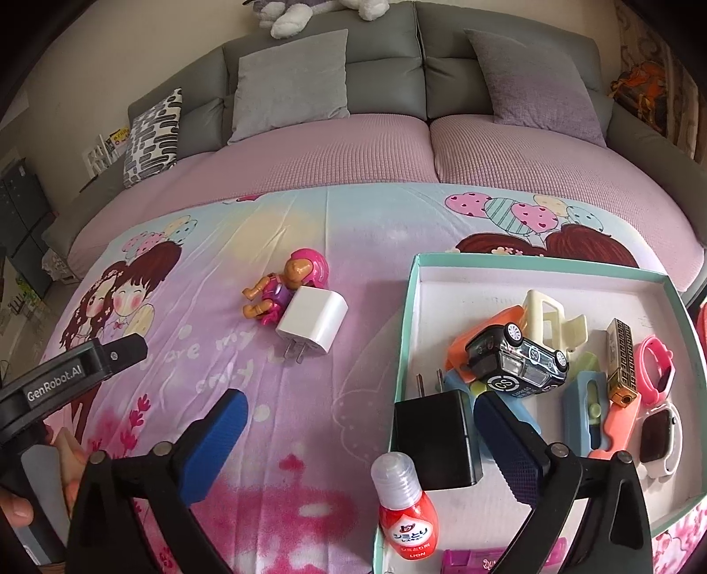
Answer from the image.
Prompt: How far from the black toy car at (517, 360) is the red bottle at (406, 512) in centimeters? Just the number.
Response: 9.3

Prompt: Find the distance between the black charger at (435, 442) and the camera. I need it in centimeters. Just the number.
Response: 11.9

Prompt: Check whether the distance from the camera to the black toy car at (517, 360) exceeds 10 cm.
Response: Yep

Prompt: closer one? the teal-rimmed box at (408, 309) / the red bottle at (406, 512)
Response: red bottle

Prompt: Report the depth value at pixel (232, 140). I need it in centimeters. Just the number.
Response: 68.6

